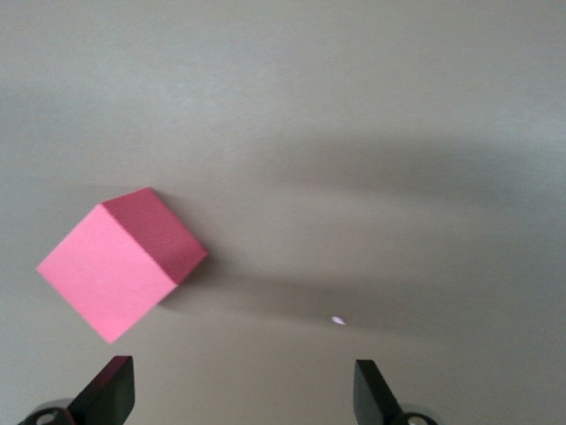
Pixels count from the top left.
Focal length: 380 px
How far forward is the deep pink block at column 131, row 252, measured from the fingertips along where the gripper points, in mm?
39 mm

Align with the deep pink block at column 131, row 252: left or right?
left

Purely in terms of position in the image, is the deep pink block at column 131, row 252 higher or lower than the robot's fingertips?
higher

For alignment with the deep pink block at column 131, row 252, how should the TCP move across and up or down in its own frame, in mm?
62 mm left, 51 mm up

